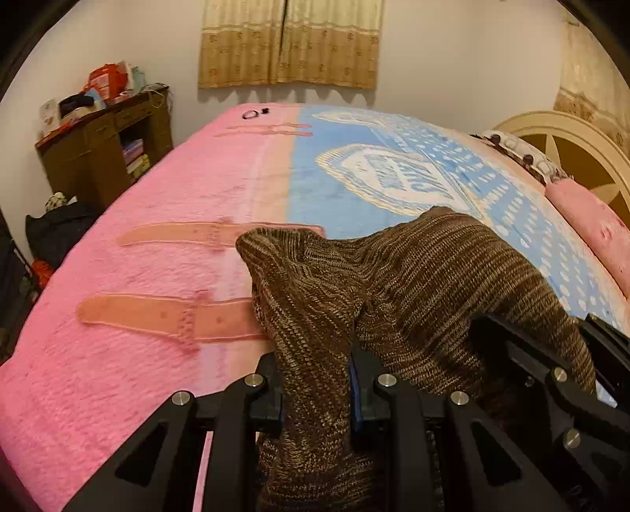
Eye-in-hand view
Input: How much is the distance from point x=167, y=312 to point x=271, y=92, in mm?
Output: Straight line: 2111mm.
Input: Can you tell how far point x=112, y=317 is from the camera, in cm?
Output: Depth: 16.5cm.
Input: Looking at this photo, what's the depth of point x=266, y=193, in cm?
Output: Maybe 33.2cm.
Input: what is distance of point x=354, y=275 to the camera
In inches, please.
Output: It's 5.9in away.
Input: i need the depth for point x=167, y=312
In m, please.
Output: Its depth is about 0.183m.
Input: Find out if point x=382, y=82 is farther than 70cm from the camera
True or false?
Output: True.
